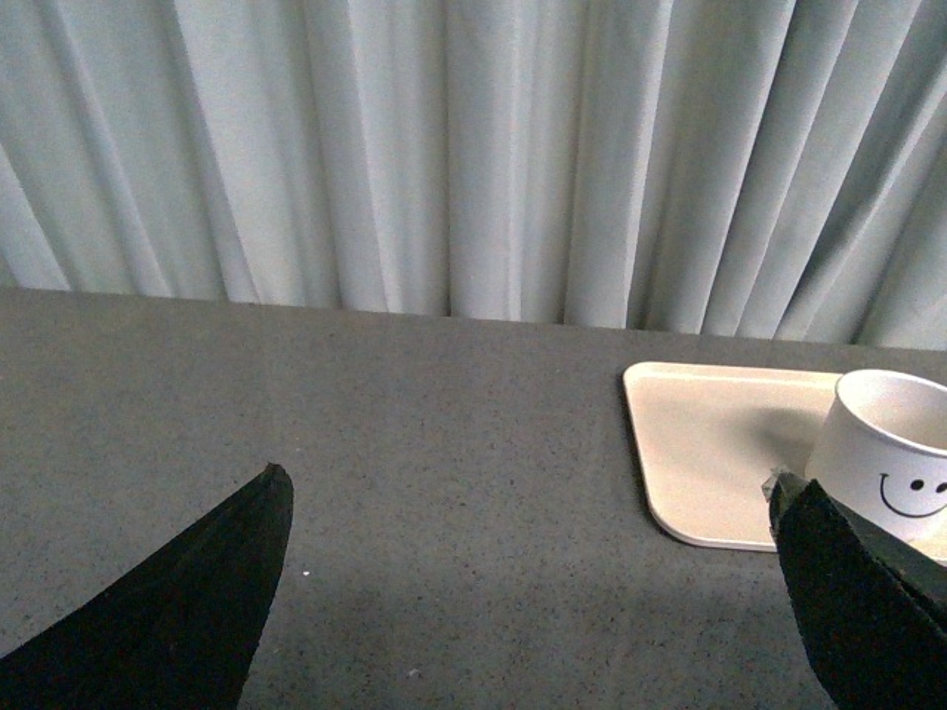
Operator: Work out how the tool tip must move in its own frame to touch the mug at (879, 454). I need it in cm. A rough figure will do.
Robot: right 24, down 15, forward 20
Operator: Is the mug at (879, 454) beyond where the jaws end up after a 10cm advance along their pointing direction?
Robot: Yep.
